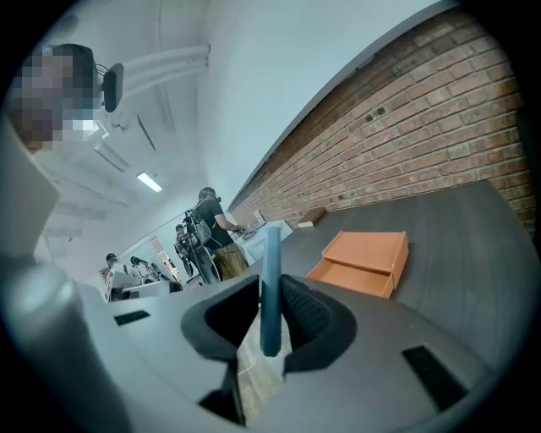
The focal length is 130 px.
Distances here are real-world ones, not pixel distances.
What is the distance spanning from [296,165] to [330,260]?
2.631 ft

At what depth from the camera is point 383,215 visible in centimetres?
48.9

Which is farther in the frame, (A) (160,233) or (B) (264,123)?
(A) (160,233)

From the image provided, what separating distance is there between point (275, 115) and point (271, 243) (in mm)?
902

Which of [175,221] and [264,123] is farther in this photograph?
[175,221]

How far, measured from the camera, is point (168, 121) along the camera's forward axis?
149.3 centimetres

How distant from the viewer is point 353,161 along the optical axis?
24.65 inches

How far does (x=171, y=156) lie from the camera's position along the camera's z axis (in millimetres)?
2306

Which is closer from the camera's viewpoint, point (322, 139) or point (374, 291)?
point (374, 291)

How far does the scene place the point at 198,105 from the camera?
148.9 centimetres

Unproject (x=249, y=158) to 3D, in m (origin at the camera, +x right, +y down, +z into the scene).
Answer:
(-0.211, -0.566, 1.234)

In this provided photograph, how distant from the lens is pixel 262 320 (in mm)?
90

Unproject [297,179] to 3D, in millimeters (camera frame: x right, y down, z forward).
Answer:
(232, -297, 1073)

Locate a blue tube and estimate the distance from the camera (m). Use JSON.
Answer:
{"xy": [272, 249], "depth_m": 0.108}

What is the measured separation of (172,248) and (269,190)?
3940 mm

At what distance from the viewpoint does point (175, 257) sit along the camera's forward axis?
3.457 m

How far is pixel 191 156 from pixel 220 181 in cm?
123.3

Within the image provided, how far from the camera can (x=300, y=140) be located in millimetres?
828
